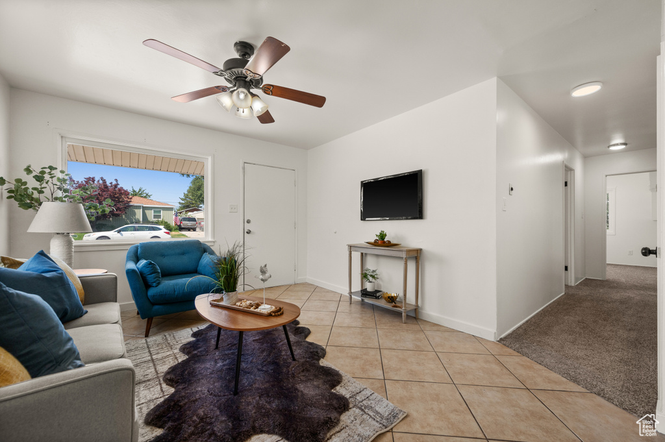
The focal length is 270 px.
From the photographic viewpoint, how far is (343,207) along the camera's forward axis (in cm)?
417

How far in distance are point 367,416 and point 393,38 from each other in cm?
248

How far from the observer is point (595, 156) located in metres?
5.16

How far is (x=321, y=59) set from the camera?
2.27 meters

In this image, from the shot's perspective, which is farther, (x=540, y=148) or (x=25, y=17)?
(x=540, y=148)

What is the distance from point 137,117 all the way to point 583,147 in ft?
22.3

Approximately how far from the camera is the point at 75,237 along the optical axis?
3186 mm

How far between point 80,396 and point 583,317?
4267mm

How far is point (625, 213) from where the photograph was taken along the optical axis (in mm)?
6785

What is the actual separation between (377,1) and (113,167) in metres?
3.51

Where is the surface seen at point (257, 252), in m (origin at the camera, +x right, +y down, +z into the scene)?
(-1.20, 0.50, 4.37)

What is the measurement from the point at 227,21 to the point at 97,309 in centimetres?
219

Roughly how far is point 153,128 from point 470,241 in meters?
4.00

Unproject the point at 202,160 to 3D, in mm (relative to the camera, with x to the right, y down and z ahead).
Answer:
(-1890, -877, 3979)

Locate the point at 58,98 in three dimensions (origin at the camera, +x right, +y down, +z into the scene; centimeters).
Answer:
(-298, -132, 297)

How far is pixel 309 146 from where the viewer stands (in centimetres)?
478

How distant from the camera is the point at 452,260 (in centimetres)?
281

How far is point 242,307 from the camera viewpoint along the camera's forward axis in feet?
6.59

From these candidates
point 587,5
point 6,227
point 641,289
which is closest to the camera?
point 587,5

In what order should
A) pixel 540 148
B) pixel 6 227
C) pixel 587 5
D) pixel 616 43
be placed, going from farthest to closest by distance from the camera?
pixel 540 148, pixel 6 227, pixel 616 43, pixel 587 5

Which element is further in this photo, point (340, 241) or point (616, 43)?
point (340, 241)

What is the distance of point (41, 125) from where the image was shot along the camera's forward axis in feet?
9.48

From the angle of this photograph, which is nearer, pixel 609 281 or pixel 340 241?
pixel 340 241
